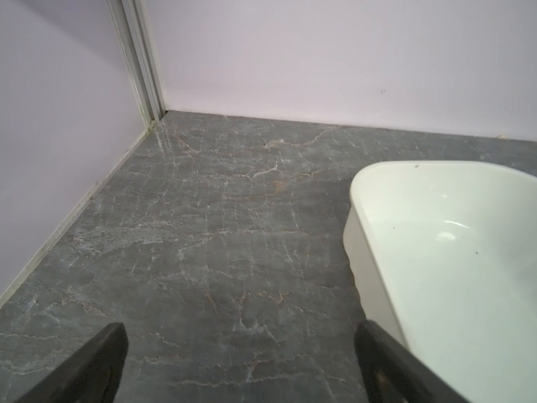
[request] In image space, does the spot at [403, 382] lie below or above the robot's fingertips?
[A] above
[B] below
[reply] [B]
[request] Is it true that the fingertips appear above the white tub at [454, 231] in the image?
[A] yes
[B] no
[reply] [B]
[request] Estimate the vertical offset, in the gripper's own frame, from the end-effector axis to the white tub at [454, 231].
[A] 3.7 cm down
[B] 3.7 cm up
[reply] [A]
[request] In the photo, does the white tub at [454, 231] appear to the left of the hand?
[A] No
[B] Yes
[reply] [A]
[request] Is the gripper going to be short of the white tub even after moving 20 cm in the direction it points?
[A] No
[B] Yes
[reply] [A]
